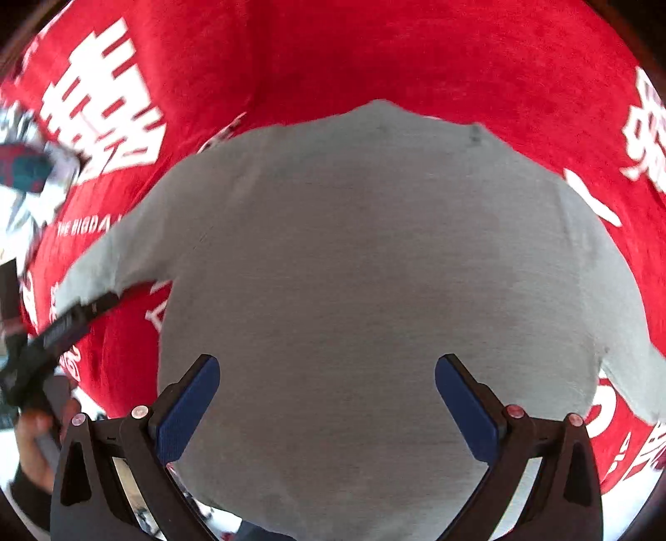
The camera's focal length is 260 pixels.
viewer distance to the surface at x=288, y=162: 20 cm
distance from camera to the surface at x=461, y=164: 18 cm
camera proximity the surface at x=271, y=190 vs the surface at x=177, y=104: The surface at x=271, y=190
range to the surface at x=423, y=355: 16 cm
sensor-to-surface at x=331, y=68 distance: 18 cm
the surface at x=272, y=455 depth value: 17 cm
